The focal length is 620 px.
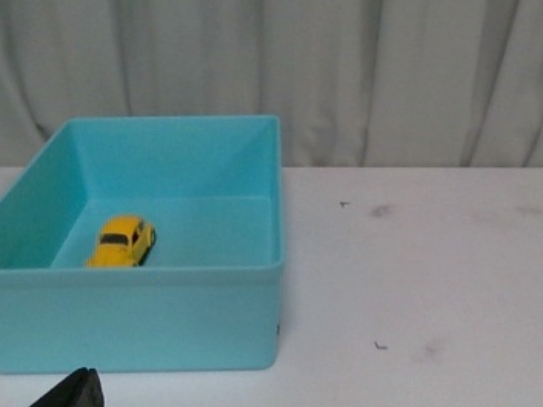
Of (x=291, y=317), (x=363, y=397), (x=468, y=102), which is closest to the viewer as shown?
(x=363, y=397)

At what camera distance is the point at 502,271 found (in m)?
0.601

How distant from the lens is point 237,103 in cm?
71.4

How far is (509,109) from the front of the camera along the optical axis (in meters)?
0.712

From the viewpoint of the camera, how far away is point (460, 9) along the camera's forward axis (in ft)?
2.143

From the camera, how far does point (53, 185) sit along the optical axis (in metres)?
0.631

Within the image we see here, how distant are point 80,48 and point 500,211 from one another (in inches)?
20.00

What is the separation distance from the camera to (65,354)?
0.467m

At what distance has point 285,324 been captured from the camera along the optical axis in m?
0.524

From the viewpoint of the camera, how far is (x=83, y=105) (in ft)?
2.333

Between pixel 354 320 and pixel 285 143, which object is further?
pixel 285 143

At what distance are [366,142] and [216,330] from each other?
1.166ft

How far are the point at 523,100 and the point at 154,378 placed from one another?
0.515 metres

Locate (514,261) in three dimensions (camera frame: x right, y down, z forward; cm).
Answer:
(24.9, 6.0, 61.9)

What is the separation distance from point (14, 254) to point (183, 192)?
0.761ft

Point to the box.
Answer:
(179, 312)

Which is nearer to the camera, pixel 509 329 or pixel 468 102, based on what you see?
pixel 509 329

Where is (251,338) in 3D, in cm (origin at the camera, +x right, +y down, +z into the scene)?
(-1.5, 10.2, 45.5)
